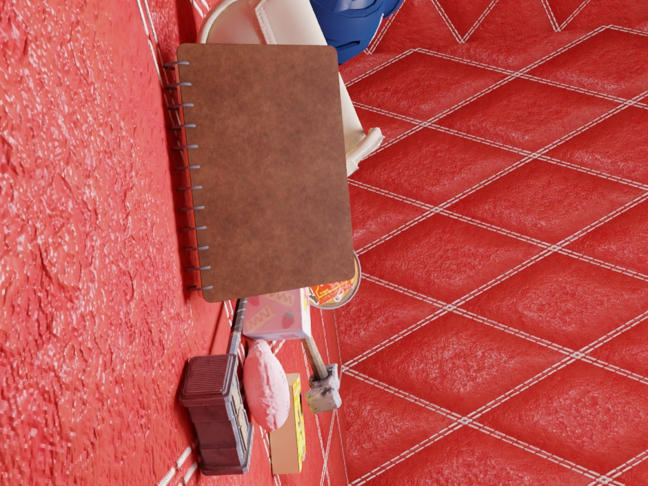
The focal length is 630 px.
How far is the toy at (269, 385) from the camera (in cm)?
78.0
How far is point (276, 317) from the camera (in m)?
0.784
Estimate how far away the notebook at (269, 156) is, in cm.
58.5
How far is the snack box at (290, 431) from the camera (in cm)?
94.5
